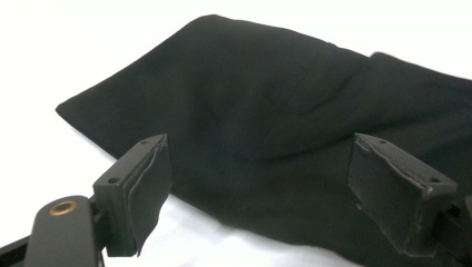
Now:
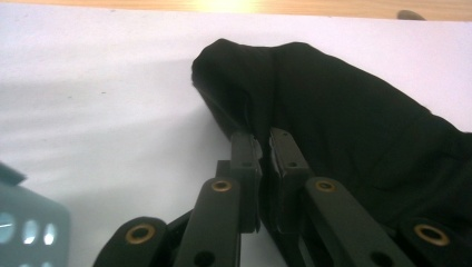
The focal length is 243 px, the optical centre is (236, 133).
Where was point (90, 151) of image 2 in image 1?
out of view
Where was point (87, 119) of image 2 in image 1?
out of view
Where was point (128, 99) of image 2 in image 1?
out of view
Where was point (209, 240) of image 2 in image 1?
on the gripper
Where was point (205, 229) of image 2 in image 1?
on the gripper
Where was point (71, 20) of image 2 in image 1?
out of view
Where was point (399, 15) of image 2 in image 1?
out of view
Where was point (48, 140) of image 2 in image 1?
out of view
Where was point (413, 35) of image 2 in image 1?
out of view
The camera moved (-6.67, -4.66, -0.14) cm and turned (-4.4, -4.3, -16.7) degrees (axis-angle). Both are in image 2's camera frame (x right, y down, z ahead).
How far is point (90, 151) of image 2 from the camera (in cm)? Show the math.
In image 1: out of view, so can't triangulate
Estimated depth: about 14.2 cm
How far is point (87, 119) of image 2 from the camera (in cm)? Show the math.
In image 1: out of view, so can't triangulate
Estimated depth: about 15.0 cm
